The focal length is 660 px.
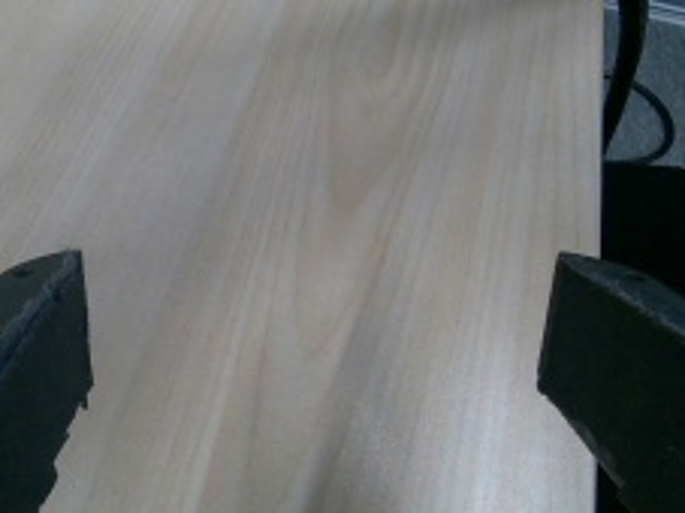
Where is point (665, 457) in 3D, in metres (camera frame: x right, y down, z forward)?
(0.037, 0.023, 0.080)

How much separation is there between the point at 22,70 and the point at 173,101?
1.92 inches

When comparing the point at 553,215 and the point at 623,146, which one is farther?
the point at 623,146

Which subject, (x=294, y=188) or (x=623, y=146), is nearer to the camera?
(x=294, y=188)

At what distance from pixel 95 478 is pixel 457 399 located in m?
0.086

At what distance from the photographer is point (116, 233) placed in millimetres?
169

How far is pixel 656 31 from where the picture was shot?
1278 mm

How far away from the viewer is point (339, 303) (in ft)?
0.557

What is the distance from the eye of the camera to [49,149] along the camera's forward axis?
0.179 m

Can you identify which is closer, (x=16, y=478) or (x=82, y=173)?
(x=16, y=478)

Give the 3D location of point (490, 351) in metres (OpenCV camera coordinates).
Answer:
(0.036, 0.024, 0.170)

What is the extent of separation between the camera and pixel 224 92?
0.653 feet

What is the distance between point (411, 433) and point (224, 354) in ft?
0.157

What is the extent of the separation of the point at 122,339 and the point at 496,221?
106 mm

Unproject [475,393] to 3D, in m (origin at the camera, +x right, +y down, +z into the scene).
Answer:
(0.031, 0.033, 0.163)

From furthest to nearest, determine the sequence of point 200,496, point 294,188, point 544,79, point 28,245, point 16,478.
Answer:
1. point 544,79
2. point 294,188
3. point 28,245
4. point 200,496
5. point 16,478

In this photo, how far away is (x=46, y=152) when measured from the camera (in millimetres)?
179

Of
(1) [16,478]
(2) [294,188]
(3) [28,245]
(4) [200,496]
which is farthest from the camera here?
(2) [294,188]

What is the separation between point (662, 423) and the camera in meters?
0.081

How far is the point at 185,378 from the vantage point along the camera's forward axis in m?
0.153

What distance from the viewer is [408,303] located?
0.173 metres

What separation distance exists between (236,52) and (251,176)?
0.049m
